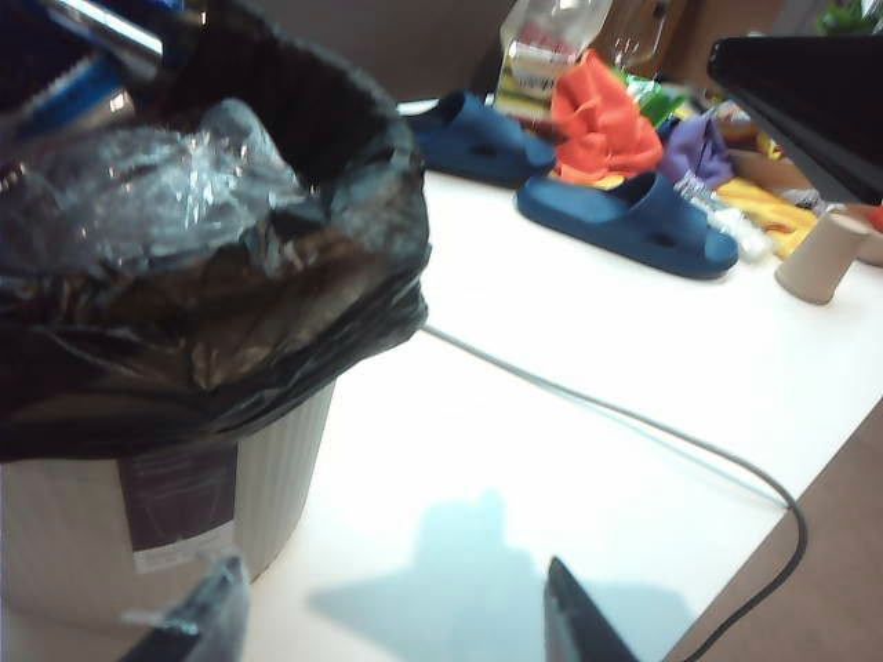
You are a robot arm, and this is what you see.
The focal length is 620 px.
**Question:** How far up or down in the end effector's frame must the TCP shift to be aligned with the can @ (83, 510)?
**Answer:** Move 3.9 in down.

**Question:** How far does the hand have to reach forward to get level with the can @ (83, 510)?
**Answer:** Still 4.4 in.

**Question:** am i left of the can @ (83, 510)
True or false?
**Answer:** False

